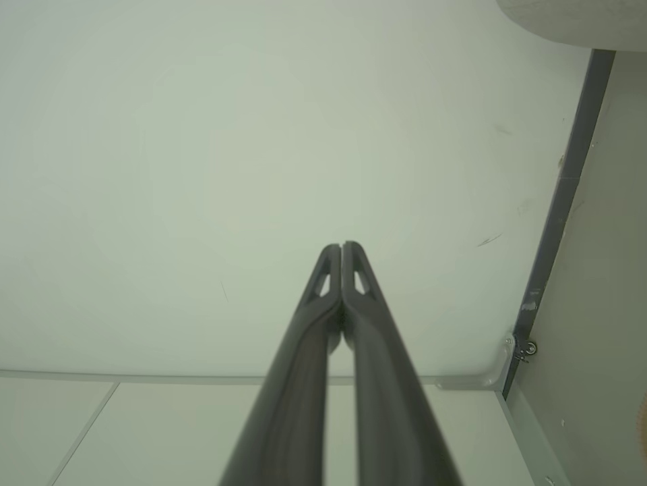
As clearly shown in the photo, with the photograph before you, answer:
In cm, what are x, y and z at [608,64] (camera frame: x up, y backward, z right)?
(35.2, -65.3, 56.2)

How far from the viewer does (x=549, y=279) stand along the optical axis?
87.9 cm

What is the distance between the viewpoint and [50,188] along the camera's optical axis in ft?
2.64

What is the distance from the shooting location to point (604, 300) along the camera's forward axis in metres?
0.69

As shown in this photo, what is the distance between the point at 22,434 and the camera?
0.91 meters

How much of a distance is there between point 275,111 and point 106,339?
89.5 cm

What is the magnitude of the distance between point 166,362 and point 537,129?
1.23 m

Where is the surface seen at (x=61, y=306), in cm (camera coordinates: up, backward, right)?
(-18.9, -98.2, -78.9)

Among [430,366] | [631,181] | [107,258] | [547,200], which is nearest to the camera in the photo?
[631,181]

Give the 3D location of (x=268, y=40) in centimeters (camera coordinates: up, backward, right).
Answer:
(38.3, -65.9, -10.4)

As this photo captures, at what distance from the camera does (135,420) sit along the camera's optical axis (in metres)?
0.96

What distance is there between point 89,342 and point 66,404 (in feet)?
0.66

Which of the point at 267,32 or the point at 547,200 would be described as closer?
the point at 267,32

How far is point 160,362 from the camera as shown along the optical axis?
3.549 ft

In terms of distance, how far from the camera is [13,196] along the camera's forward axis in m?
0.82

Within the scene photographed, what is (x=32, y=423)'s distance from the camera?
0.94 metres

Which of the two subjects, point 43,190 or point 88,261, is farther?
point 88,261

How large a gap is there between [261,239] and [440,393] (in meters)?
0.75

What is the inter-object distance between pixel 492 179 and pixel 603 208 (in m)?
0.23

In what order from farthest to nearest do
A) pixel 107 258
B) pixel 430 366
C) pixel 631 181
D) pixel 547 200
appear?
pixel 430 366, pixel 107 258, pixel 547 200, pixel 631 181

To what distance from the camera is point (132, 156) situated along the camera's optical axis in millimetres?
766

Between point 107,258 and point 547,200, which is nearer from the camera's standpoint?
point 547,200

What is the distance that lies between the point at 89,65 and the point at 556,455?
1.43m
